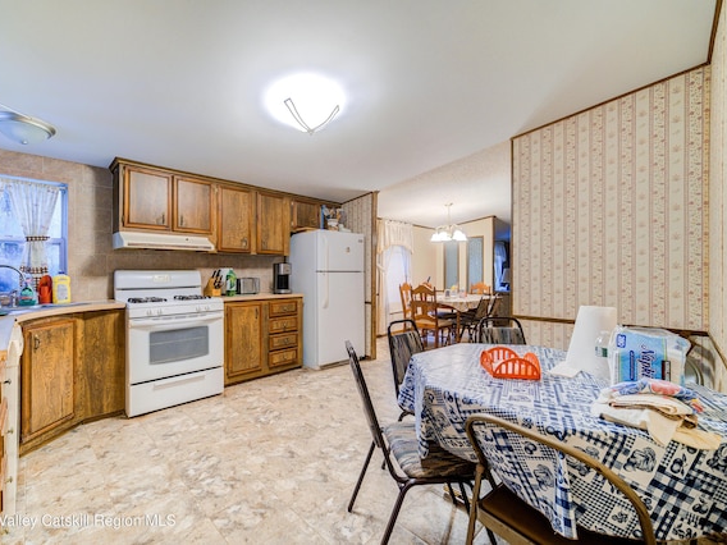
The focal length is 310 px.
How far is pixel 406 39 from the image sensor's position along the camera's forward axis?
1513 mm

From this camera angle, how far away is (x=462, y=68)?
174 centimetres

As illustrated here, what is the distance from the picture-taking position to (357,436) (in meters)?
2.31

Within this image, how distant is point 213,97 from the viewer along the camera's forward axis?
1.94 meters

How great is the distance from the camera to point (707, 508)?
80 centimetres

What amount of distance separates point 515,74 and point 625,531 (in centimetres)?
204

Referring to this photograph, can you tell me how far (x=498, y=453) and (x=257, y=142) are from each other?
2.65m

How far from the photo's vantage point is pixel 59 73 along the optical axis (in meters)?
1.64

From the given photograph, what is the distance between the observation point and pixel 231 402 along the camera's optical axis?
2.91 m

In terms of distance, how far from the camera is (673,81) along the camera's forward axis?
76.8 inches

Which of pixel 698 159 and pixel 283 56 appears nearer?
pixel 283 56

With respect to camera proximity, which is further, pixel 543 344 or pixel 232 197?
pixel 232 197

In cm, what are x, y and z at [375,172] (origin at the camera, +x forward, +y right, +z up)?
(344, 12, 110)

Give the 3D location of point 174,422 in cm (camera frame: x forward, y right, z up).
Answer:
(249, -156, -123)

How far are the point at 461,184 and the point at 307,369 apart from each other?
3.24 meters

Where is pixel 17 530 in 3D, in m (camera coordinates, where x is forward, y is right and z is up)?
(1.40, -1.64, -1.22)

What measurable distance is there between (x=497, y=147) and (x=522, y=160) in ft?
1.63

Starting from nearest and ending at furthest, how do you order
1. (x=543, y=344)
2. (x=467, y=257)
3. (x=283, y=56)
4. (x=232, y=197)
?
(x=283, y=56), (x=543, y=344), (x=232, y=197), (x=467, y=257)

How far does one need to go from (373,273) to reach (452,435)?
132 inches

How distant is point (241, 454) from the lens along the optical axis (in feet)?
6.76

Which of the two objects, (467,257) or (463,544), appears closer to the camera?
(463,544)

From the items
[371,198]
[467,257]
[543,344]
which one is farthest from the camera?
[467,257]

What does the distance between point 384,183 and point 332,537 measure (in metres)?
3.40
